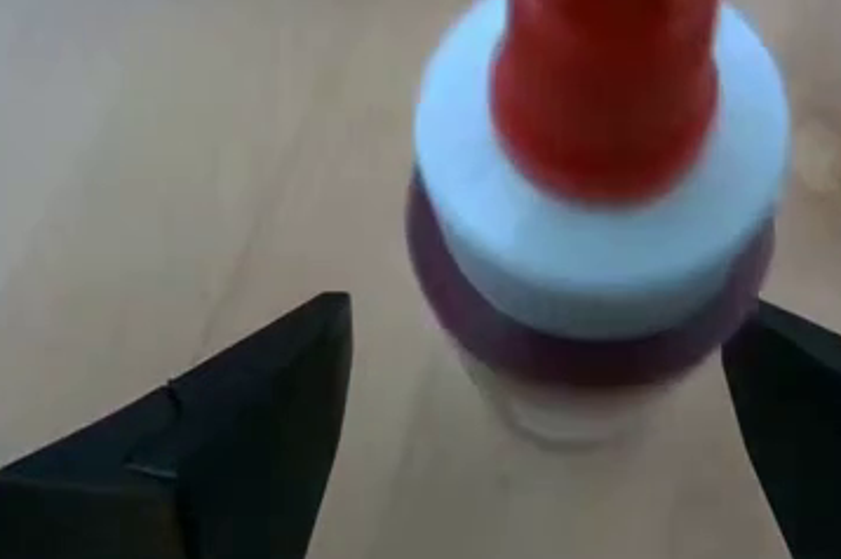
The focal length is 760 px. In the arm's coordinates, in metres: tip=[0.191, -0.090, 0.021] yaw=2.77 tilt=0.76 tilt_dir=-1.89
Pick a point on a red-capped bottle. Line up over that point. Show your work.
Red-capped bottle: pixel (600, 144)
Going straight down, the gripper lands at: (535, 328)
Offset right in the image ≈ 0.003 m
Offset up in the image ≈ -0.002 m
Image right, in the arm's axes = (cos(yaw), sin(yaw)) = (cos(2.77), sin(2.77)) = (-0.932, 0.363)
Image up, in the arm's axes = (-sin(yaw), cos(yaw)) = (-0.363, -0.932)
Move = offset right · image right + offset up · image up = 0.003 · (-0.932, 0.363) + (-0.002) · (-0.363, -0.932) = (-0.002, 0.003) m
Target = tip + move = (0.191, -0.090) + (-0.002, 0.003) = (0.189, -0.087) m
Distance to move = √((-0.002)² + 0.003²) = 0.004 m
Already lined up (within 0.02 m)? 0.004 < 0.02, so yes
